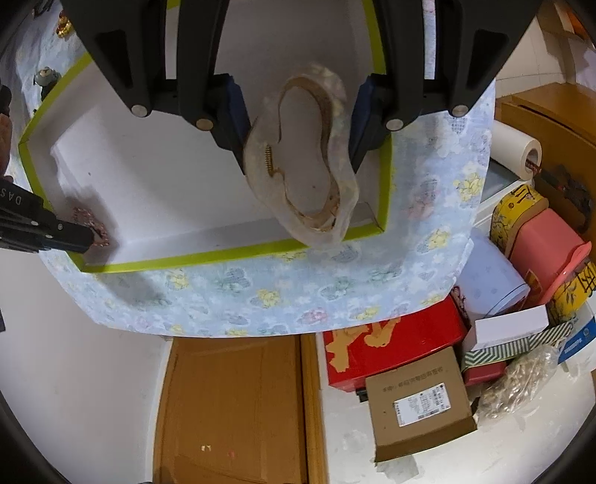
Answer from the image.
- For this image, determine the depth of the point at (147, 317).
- around 244 mm
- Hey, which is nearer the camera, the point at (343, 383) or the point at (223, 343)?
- the point at (343, 383)
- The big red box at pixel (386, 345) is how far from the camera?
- around 518 mm
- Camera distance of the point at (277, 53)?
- around 95 mm
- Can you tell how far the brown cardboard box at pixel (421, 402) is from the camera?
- around 367 mm
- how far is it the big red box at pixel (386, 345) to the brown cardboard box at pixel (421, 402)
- around 189 mm
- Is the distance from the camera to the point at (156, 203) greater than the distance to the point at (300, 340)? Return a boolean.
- false
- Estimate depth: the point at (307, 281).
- around 202 mm
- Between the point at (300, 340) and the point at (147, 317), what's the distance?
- around 697 mm
